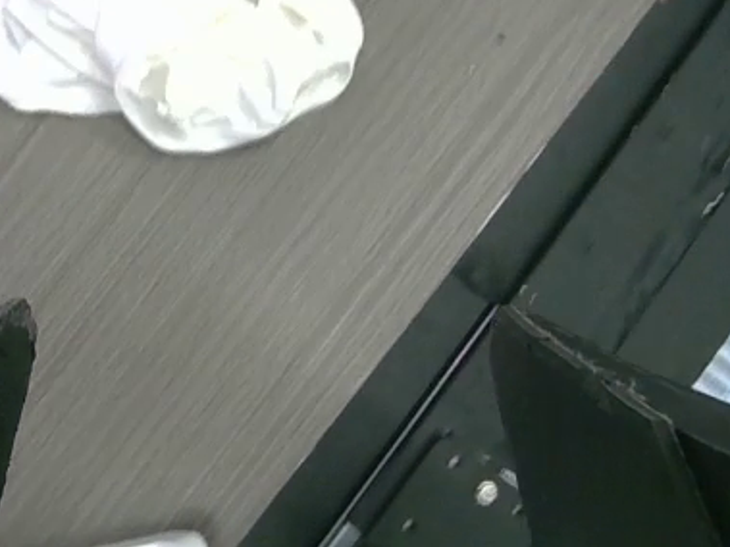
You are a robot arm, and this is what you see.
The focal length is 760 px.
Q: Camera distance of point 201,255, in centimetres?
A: Point 201,255 sits about 40.3 centimetres away.
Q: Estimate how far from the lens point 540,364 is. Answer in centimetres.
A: It's 12.8 centimetres away.
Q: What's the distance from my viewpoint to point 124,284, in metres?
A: About 0.399 metres from the camera.
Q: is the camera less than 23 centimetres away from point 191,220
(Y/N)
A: N
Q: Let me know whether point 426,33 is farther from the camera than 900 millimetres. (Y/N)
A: N
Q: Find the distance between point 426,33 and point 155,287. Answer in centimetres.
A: Estimated: 20.5 centimetres.
